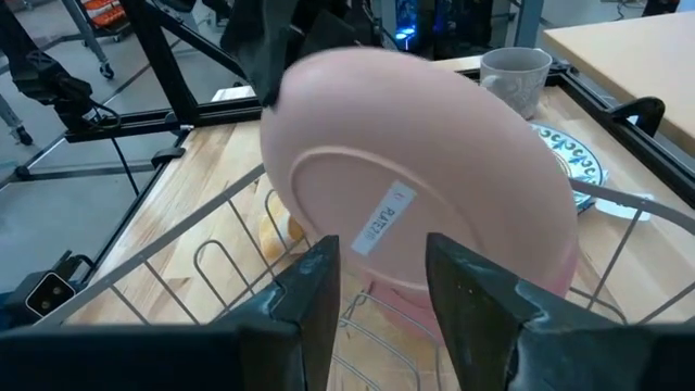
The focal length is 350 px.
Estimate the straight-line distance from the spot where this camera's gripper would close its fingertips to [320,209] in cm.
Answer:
8.9

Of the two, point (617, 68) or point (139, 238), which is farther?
point (617, 68)

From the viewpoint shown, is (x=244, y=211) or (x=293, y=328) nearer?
(x=293, y=328)

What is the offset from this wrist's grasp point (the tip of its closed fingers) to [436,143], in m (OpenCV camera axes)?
(0.022, -0.037, 0.021)

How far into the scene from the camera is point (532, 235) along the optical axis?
13.7cm

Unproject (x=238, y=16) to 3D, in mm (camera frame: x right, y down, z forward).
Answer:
(-66, -107, 210)

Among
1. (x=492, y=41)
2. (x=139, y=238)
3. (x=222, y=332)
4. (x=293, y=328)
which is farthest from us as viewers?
(x=492, y=41)

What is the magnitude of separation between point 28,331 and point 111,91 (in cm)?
389.8

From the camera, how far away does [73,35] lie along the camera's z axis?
3.57 m

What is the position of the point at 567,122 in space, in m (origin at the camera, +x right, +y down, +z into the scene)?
(0.348, -0.116, 0.558)

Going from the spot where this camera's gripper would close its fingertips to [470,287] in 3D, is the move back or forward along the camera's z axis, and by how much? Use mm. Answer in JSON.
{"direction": "back", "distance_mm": 35}

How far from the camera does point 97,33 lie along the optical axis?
139.26 inches

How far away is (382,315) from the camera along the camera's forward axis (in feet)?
1.14

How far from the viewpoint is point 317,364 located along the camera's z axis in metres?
0.07

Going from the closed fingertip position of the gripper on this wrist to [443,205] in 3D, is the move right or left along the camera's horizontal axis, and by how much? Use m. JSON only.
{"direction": "right", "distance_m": 0.026}

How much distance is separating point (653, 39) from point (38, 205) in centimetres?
285.1

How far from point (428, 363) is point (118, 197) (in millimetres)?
2218

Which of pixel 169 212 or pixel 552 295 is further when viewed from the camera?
pixel 169 212

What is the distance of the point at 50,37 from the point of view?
3.46 m

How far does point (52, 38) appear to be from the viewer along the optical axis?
348.1 cm

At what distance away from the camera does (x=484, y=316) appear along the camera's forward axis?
0.07 meters

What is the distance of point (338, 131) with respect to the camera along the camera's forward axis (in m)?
0.15

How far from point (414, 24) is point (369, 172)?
2648mm

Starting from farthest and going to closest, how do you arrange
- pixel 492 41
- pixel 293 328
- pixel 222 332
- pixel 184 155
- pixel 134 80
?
pixel 134 80 → pixel 492 41 → pixel 184 155 → pixel 293 328 → pixel 222 332

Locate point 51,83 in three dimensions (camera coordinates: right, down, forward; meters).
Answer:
(-0.570, -0.215, 0.672)

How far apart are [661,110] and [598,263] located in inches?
12.44

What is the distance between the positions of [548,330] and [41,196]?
2.84 meters
